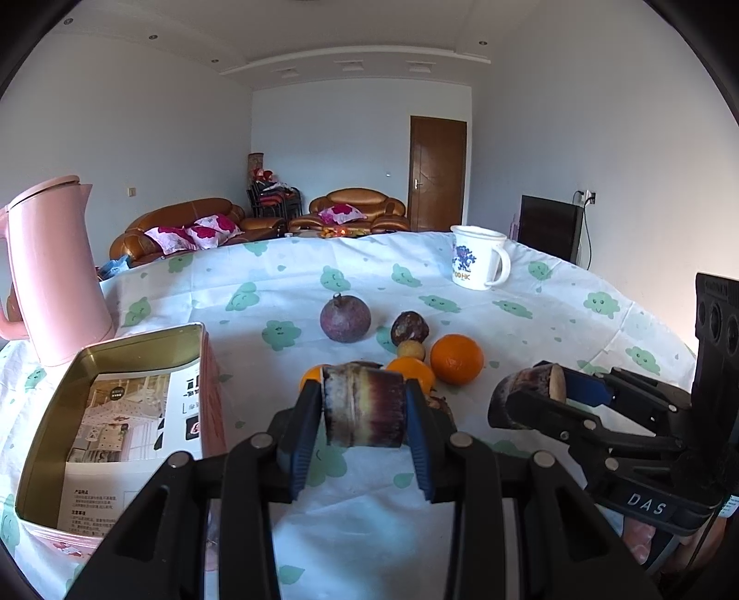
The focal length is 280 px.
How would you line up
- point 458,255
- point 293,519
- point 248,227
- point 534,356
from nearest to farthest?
point 293,519, point 534,356, point 458,255, point 248,227

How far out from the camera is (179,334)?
22.7cm

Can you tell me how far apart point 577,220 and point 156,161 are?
3.667 meters

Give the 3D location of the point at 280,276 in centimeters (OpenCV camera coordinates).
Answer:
(-12.9, -6.3, 43.2)

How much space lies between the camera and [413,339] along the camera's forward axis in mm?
272

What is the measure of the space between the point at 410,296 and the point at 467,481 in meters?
0.359

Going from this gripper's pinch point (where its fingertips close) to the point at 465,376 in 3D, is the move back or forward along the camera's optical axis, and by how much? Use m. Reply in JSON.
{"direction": "forward", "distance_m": 0.092}

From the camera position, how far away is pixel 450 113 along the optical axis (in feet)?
11.136

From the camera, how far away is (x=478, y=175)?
3426mm

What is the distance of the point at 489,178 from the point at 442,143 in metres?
1.125

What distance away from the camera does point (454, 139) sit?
11.739 ft

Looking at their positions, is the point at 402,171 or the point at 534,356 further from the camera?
the point at 402,171

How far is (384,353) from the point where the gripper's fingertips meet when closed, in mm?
152

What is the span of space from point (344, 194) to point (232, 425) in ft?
13.200

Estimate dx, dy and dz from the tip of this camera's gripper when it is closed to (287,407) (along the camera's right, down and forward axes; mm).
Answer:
(-57, 37, 77)

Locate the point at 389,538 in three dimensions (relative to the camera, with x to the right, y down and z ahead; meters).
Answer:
(0.015, 0.119, 0.116)

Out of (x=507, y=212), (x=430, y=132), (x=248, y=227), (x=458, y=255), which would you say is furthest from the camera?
(x=430, y=132)

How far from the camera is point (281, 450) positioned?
0.241 feet

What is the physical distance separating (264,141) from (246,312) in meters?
4.738

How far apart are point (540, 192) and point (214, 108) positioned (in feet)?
13.403

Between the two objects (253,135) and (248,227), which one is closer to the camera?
(248,227)

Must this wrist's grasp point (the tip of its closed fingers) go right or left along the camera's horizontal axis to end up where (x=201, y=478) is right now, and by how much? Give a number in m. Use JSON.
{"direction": "left", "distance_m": 0.046}

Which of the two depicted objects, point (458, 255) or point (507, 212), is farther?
point (507, 212)

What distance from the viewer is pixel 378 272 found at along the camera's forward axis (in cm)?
48.1

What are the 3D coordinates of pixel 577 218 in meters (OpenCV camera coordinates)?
(1.145, -0.520, 1.111)

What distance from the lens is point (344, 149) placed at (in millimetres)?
3809

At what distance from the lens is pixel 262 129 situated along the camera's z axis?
3.737m
